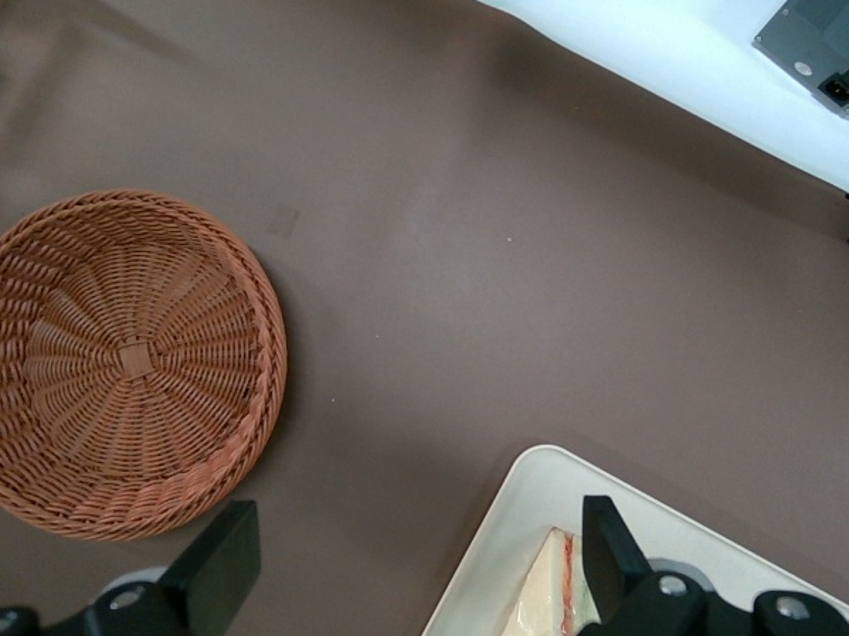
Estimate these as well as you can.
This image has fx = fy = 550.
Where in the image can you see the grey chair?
not in view

Find the sandwich and give the pixel.
column 546, row 601

Left or right of the gripper: the round reddish-brown wicker basket at column 128, row 360?
left

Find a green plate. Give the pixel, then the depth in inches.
no green plate in view

